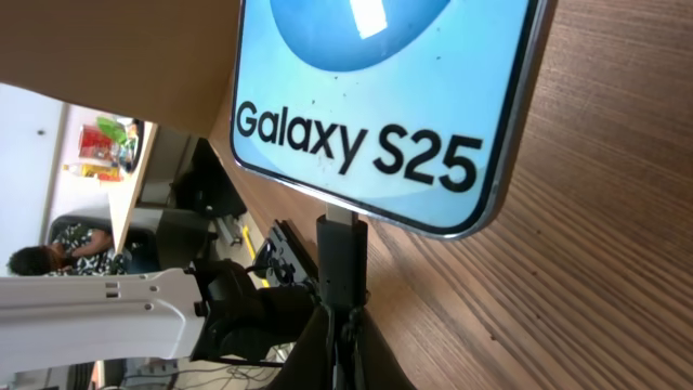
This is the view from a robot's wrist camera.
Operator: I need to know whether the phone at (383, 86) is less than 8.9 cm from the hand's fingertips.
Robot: yes
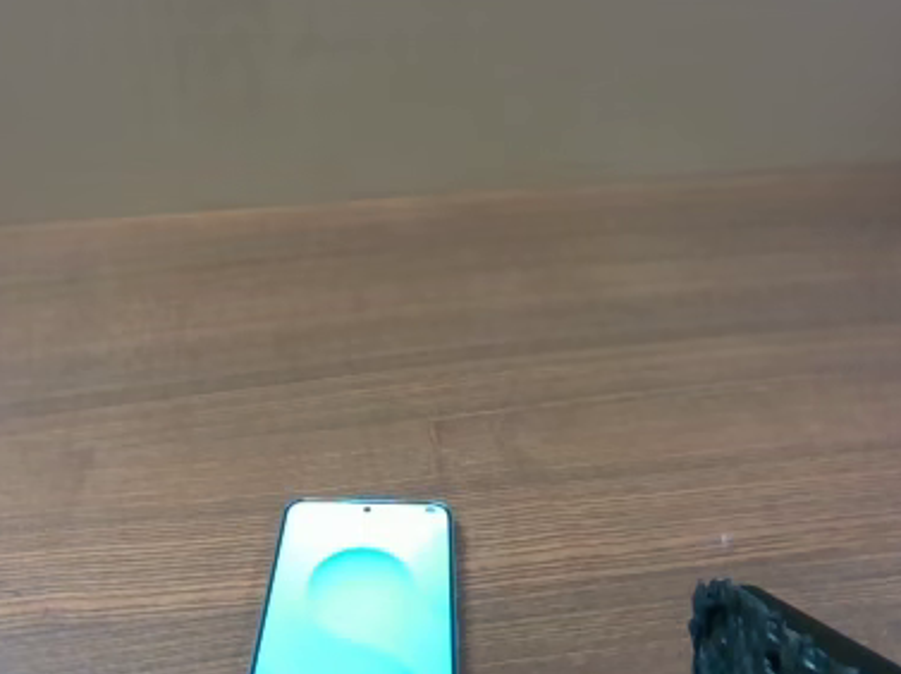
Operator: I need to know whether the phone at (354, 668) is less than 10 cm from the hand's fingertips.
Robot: no
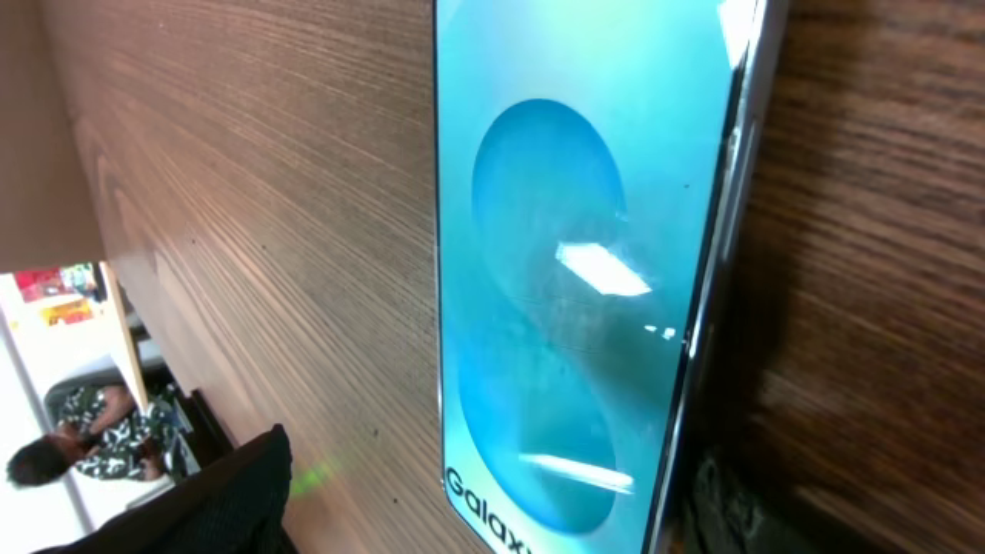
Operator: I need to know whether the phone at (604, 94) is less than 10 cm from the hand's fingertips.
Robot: yes
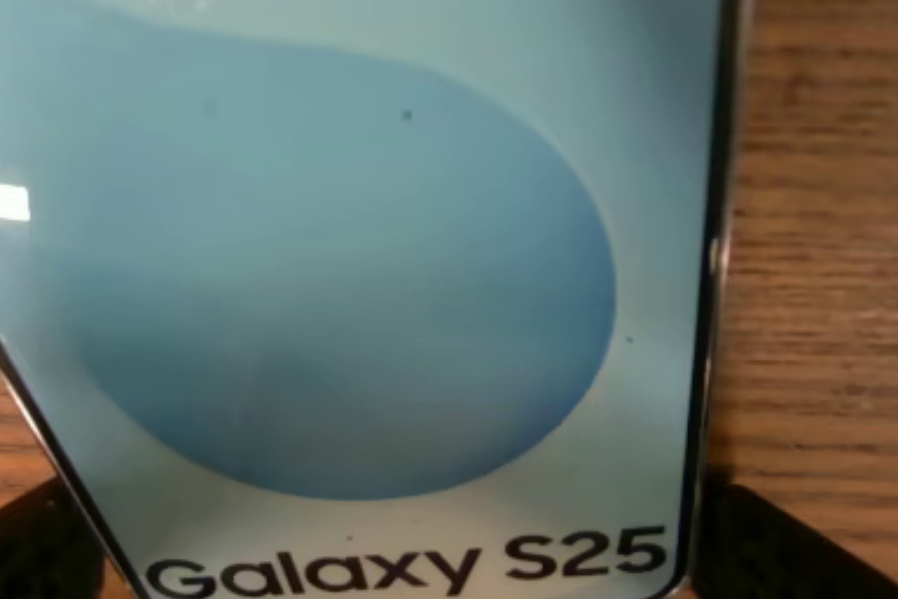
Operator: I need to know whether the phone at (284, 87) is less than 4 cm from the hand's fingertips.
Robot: no
